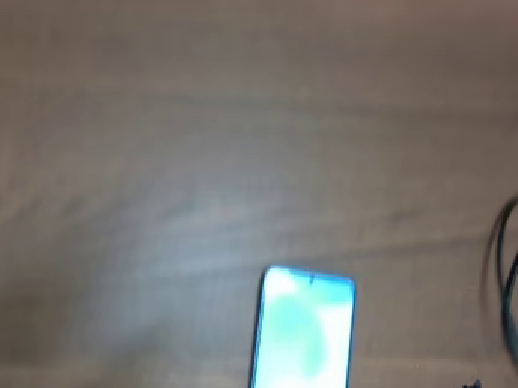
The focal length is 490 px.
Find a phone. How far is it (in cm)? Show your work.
Position in the image: (304, 319)
Edges: (252, 373), (348, 382)
Size in the image = √((348 − 252)² + (382 − 373)²) = 96 px
Real size ≈ 7.6 cm
Distance = focal length × real size ÷ size in the image = 490 × 7.6 ÷ 96 = 38.8 cm
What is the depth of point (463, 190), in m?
0.418
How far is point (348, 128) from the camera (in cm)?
40.9
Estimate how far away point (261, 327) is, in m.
0.372
